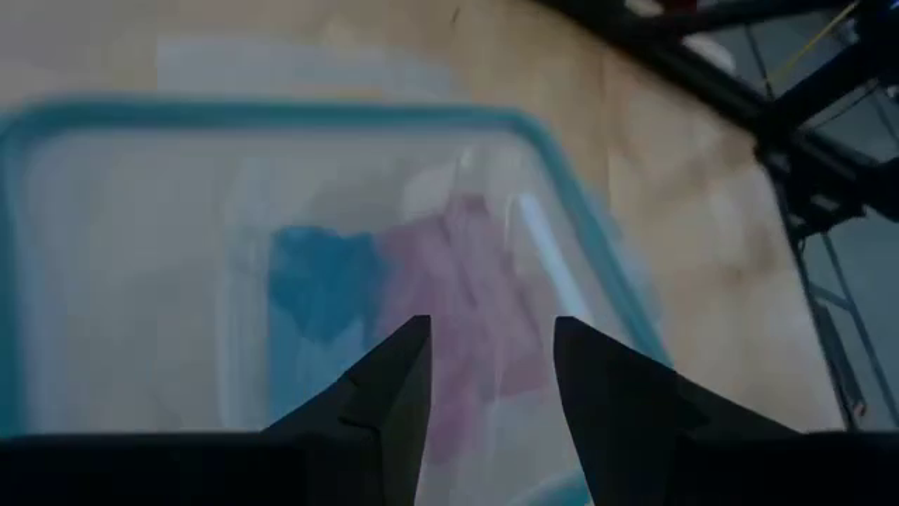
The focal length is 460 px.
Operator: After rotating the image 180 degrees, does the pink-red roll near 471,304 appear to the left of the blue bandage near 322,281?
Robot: yes
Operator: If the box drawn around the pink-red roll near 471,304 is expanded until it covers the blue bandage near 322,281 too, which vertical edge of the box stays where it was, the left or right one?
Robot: right
